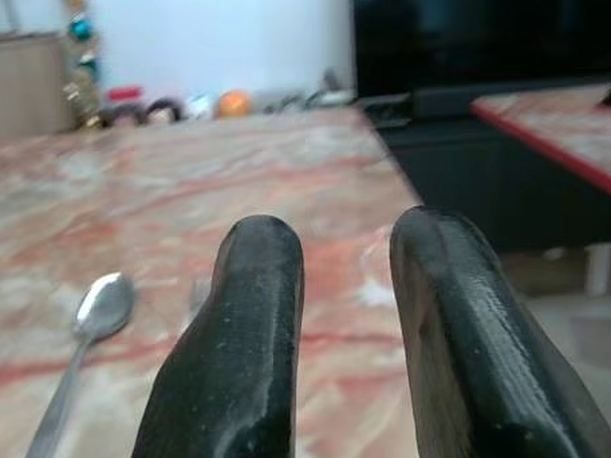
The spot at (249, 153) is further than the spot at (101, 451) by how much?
19.3 in more distance.

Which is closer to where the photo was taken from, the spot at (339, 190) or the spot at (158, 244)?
It looks like the spot at (158, 244) is nearer.

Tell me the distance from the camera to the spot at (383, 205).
Approximately 20.4 in.

